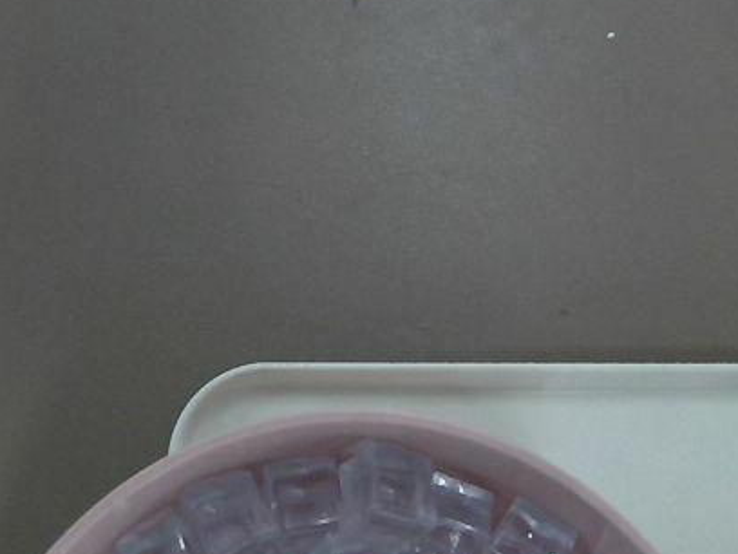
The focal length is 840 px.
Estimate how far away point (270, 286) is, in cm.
33.1
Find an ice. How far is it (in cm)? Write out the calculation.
Pixel: (386, 482)
Endpoints: (342, 490), (431, 490)
Size in the image = 431 - 342 = 89 px
True size ≈ 2.5 cm
Depth = focal length * true size / size in the image = 840 * 2.5 / 89 = 23.6 cm
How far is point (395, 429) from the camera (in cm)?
23.2
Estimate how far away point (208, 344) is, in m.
0.325
